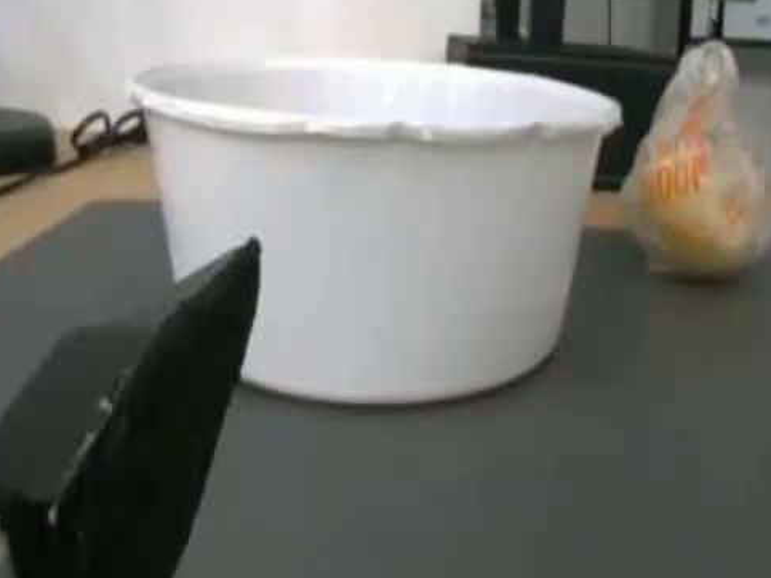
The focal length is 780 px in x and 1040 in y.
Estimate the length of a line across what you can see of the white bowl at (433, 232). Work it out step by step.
True size ~ 17.4 cm
Opposite edges: (167, 232), (579, 232)
Size in the image = 579 - 167 = 412 px
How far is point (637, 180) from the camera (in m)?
0.469
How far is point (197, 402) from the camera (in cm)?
10.6
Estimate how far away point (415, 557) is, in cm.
24.4
